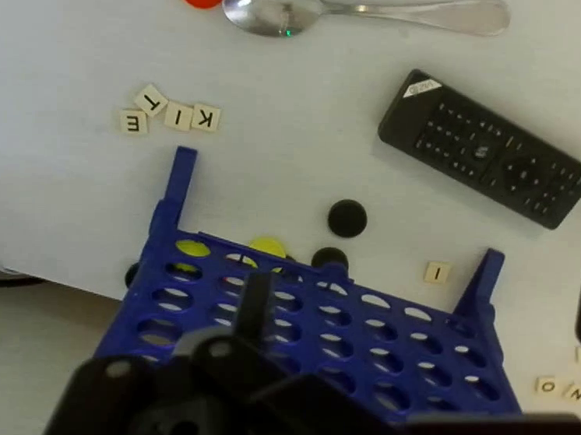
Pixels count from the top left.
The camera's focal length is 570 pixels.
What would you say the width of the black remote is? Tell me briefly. Best guess: 5.5 cm.
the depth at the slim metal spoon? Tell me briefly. 37.3 cm.
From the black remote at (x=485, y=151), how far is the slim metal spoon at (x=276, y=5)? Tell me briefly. About 17.9 cm.
